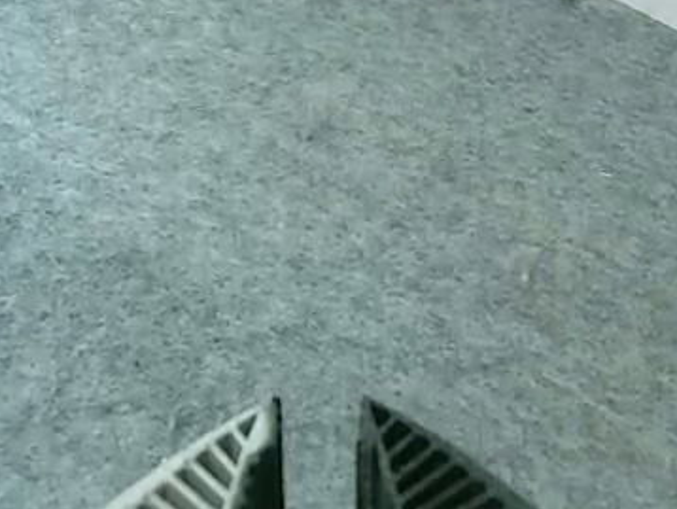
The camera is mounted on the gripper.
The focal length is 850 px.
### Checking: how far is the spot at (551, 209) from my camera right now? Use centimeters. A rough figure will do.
It's roughly 34 cm from the lens.

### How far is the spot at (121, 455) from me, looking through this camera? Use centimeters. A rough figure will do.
Around 24 cm.

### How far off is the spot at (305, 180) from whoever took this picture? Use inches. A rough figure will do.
The camera is 13 in from the spot at (305, 180).

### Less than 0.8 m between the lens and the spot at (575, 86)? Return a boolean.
True

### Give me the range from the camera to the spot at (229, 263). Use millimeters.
Somewhere near 293 mm.

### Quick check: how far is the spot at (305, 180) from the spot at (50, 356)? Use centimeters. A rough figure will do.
12 cm

